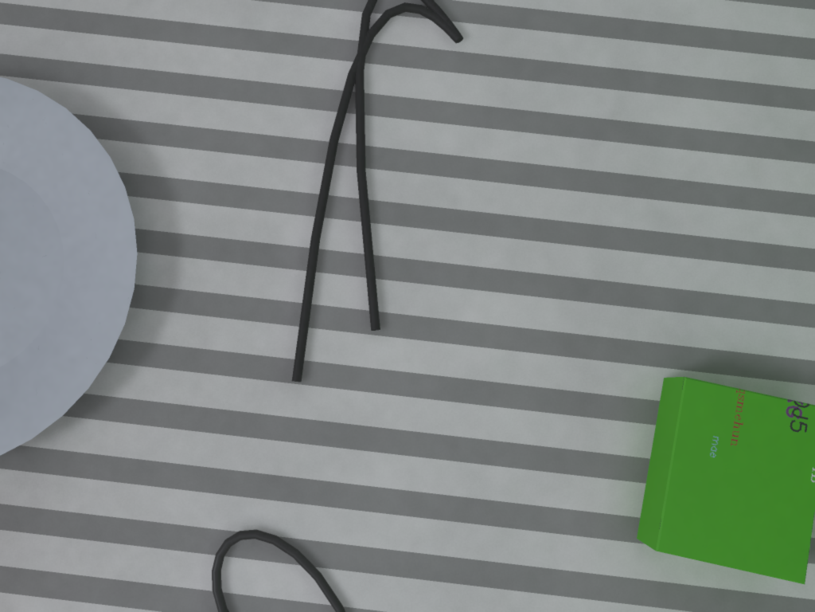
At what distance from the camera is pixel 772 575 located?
31.4 cm

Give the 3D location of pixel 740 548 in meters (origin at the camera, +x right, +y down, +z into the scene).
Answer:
(0.159, 0.116, 0.315)

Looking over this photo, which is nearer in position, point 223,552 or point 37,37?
point 223,552

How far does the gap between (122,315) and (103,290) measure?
0.02m

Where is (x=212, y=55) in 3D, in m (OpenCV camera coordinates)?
(-0.111, -0.143, 0.376)

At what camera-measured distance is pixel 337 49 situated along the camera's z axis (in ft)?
1.24

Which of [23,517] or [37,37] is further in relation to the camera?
[37,37]

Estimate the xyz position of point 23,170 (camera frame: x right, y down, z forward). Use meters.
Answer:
(-0.210, -0.074, 0.362)

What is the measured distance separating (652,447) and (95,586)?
0.30 m

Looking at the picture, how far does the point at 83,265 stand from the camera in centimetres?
35.2

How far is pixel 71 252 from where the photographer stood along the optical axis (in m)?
0.36

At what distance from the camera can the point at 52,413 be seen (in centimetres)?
33.3

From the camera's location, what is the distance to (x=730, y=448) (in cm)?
32.1

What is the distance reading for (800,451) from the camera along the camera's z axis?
1.052 ft

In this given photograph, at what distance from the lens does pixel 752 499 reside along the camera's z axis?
0.32 meters

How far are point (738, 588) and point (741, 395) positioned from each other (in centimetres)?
10.3

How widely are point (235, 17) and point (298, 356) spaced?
19.9cm

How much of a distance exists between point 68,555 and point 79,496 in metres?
0.03

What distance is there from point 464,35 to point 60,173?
0.24m

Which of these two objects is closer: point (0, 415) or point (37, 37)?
point (0, 415)

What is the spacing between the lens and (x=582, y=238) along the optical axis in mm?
363
